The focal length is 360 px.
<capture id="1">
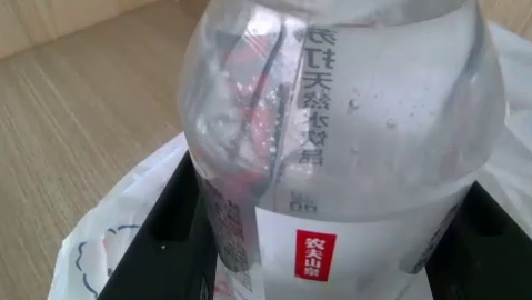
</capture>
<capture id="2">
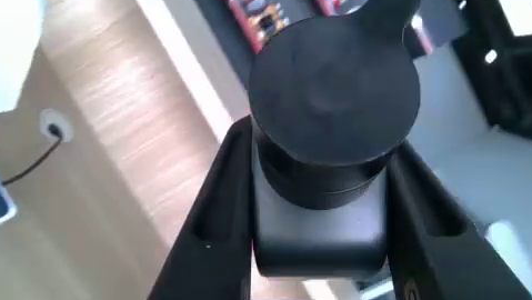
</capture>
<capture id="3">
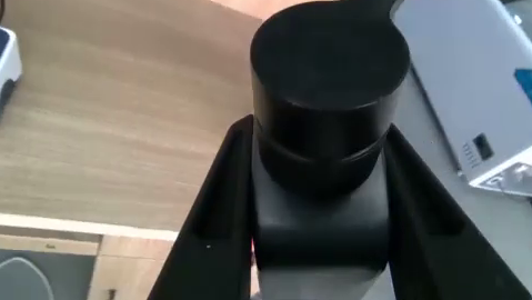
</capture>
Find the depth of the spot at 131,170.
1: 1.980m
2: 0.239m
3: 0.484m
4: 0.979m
3: 0.484m

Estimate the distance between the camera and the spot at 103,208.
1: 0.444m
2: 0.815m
1: 0.444m

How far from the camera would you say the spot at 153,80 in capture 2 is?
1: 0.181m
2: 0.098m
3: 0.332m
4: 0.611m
4: 0.611m

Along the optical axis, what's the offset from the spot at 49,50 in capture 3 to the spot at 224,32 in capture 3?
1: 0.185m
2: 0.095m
1: 0.185m

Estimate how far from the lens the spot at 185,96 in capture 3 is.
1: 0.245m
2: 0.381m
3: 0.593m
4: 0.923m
3: 0.593m

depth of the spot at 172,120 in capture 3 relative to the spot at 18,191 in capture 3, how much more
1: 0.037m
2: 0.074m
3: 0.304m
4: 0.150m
4: 0.150m

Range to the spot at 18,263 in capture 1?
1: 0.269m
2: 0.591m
1: 0.269m

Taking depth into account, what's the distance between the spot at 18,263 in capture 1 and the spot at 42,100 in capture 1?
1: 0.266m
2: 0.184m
2: 0.184m

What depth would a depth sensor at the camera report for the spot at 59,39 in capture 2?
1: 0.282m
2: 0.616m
2: 0.616m

